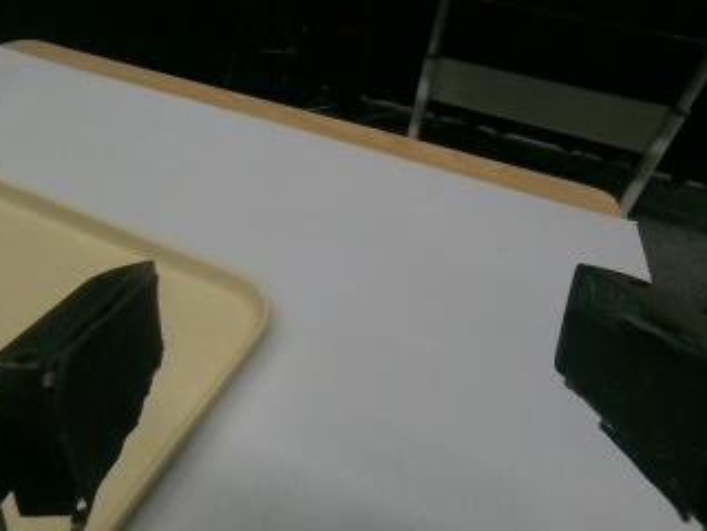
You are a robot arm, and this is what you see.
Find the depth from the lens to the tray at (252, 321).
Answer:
0.263 m.
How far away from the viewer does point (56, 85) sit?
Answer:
0.487 m.
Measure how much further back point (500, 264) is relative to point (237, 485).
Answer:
0.154 m.
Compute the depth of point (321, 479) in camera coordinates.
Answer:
0.204 m.
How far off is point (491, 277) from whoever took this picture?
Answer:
0.335 m.
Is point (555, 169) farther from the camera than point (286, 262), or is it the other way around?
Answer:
Point (555, 169).
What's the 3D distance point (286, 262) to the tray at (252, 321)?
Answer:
0.062 m.
